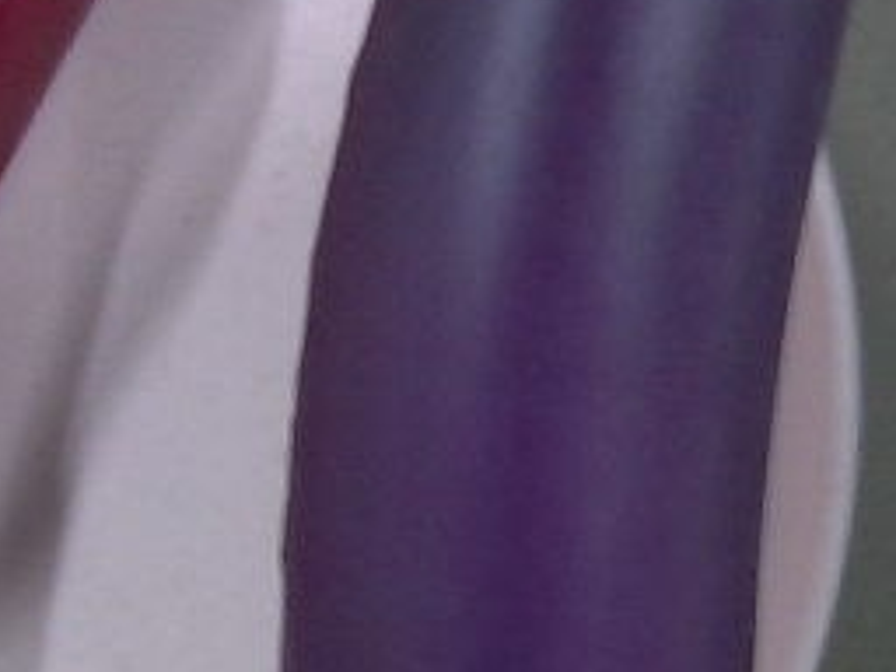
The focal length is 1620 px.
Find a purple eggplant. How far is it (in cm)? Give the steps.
Pixel: (603, 40)
Edge pixels: (288, 537), (755, 576)
Size in pixels = √((755 − 288)² + (576 − 537)²) = 469 px
Actual size ≈ 2.8 cm
Depth = focal length × actual size / size in pixels = 1620 × 2.8 / 469 = 9.7 cm
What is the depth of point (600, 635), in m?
0.092
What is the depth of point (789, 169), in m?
0.096
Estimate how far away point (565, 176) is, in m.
0.090
